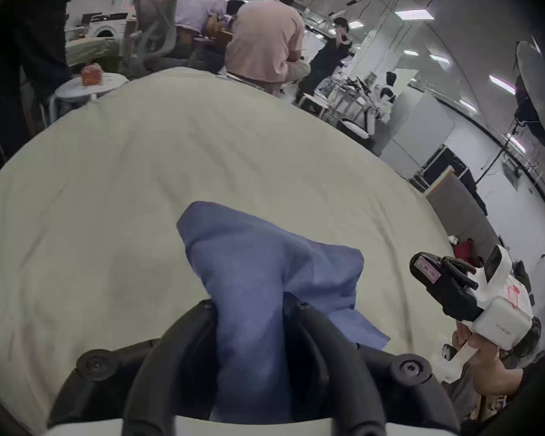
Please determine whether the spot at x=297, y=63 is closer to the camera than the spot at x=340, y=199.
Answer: No.
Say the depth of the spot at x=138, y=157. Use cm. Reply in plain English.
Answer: I'd say 22.3 centimeters.
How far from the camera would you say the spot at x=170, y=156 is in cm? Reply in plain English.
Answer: The spot at x=170, y=156 sits about 25.4 centimeters away.
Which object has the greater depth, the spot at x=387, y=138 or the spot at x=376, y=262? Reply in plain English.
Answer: The spot at x=387, y=138 sits farther back.
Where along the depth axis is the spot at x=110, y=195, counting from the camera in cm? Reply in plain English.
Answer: 16.8 centimeters or so.
